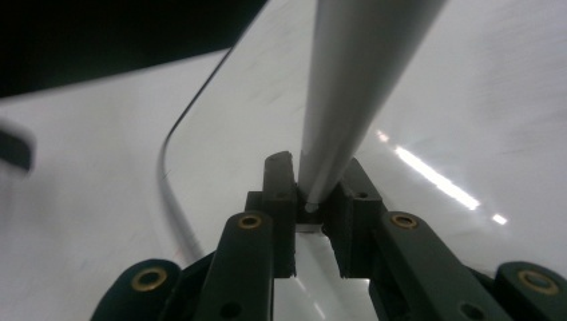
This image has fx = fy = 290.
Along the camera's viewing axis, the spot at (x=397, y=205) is 105 mm out.
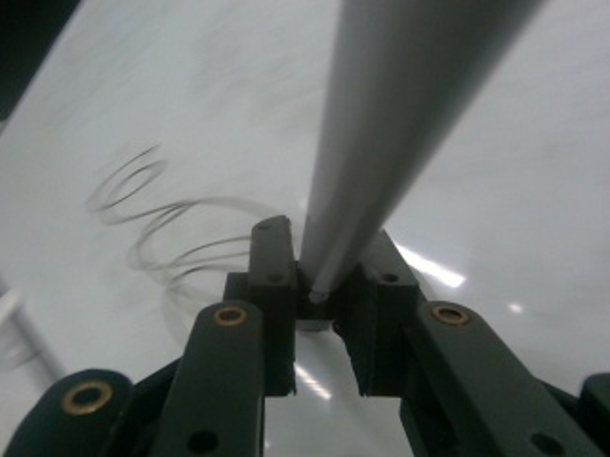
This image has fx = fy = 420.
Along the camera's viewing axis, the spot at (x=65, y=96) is 224 mm out.
